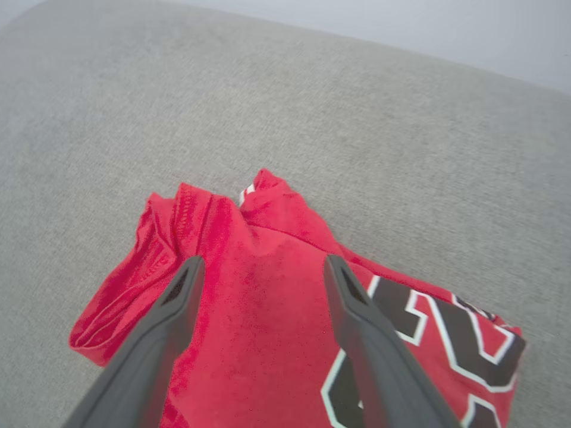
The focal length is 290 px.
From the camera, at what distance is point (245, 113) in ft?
0.89

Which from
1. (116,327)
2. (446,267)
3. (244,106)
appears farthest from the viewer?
(244,106)

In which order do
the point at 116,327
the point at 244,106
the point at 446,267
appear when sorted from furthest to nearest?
the point at 244,106 > the point at 446,267 > the point at 116,327

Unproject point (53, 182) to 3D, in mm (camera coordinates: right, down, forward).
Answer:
(-215, -29, 248)

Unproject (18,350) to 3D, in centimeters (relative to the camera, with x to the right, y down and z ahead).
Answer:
(-20.6, 10.6, 20.0)

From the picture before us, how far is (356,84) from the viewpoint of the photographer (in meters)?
0.29

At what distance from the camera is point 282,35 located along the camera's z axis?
1.117 ft

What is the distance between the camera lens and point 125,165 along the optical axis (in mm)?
249

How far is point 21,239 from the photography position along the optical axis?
0.751ft

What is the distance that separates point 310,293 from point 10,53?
55.4 cm

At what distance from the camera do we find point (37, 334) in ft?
0.66

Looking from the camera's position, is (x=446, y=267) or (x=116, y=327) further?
(x=446, y=267)

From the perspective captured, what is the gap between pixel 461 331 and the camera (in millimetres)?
148

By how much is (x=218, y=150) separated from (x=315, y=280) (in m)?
0.15

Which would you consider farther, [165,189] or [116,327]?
[165,189]

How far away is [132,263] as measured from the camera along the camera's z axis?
0.516ft

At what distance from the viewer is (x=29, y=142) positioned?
0.896ft

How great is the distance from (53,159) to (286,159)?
0.743 ft

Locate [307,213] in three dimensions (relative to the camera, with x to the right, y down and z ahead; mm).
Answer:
(14, -1, 191)

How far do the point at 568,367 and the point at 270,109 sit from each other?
0.27 metres

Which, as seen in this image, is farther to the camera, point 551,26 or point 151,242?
point 551,26

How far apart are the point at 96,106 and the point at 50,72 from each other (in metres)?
0.12

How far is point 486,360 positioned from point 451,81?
25.2cm
